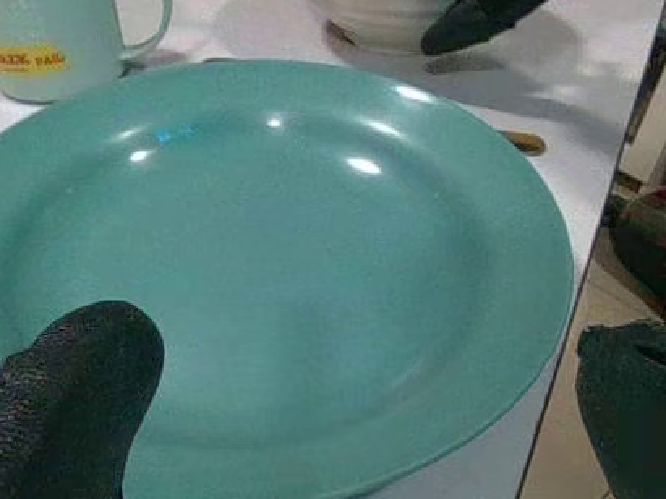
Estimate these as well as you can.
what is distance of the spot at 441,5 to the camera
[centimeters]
~34.3 centimeters
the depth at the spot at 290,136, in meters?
~0.305 meters
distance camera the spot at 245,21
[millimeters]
~429 millimeters
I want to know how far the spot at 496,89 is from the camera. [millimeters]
~368 millimeters
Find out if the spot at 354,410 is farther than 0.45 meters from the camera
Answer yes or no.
no
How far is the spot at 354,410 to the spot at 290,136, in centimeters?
~15.0 centimeters
